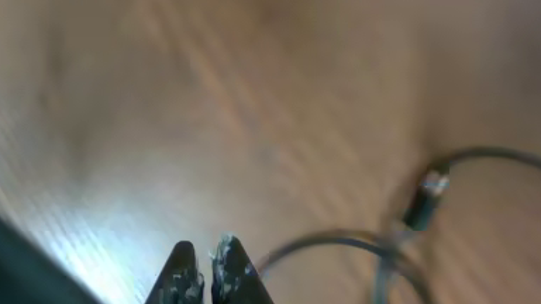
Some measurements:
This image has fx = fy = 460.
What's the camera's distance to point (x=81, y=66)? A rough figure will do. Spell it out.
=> three hundred twenty millimetres
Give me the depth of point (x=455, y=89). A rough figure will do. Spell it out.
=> three hundred thirty-nine millimetres
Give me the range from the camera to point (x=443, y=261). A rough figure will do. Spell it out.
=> three hundred thirty-one millimetres
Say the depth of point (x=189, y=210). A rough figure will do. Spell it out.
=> three hundred twenty millimetres
